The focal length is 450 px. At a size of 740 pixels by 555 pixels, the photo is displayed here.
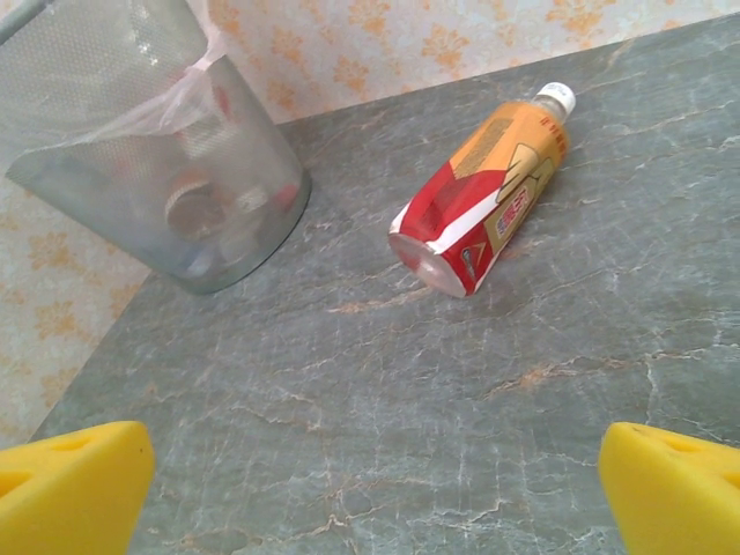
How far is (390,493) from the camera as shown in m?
0.271

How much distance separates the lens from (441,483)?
25.9 centimetres

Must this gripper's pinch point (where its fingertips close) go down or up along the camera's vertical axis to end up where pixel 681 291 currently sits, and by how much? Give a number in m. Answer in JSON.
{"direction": "up", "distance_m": 0.025}

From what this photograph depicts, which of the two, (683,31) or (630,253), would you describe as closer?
(630,253)

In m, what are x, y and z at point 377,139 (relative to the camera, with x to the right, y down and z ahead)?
(0.003, -0.157, 0.529)

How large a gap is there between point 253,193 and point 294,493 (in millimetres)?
283

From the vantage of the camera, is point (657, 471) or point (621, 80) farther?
point (621, 80)

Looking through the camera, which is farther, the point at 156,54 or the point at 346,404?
the point at 156,54

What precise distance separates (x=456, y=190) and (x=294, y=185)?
0.819 feet

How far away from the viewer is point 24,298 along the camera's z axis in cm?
57.9

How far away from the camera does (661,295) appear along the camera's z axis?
26.0 centimetres

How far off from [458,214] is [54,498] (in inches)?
10.16

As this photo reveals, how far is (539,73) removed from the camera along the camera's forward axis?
17.68 inches

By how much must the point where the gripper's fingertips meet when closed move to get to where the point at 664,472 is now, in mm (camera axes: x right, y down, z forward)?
(48, -2, -19)

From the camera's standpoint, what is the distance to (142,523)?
35.4cm

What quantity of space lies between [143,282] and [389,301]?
1.346ft

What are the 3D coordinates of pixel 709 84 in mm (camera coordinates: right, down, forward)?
(250, -141, 334)

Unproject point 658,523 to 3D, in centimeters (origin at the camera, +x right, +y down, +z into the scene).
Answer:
(4.8, 4.2, 7.6)

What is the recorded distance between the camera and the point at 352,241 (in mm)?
437

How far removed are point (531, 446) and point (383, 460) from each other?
0.303 ft

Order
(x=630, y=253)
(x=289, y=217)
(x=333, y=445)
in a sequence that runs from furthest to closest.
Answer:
(x=289, y=217), (x=333, y=445), (x=630, y=253)

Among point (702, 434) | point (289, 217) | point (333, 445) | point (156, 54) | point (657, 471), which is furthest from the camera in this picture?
point (289, 217)

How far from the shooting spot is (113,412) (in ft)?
1.528

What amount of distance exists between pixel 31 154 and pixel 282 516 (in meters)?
0.333

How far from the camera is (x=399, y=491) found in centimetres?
26.8

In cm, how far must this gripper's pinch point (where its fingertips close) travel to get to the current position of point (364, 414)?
22.8

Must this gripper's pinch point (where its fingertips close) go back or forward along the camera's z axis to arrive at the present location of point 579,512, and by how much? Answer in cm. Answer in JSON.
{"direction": "forward", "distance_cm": 12.5}
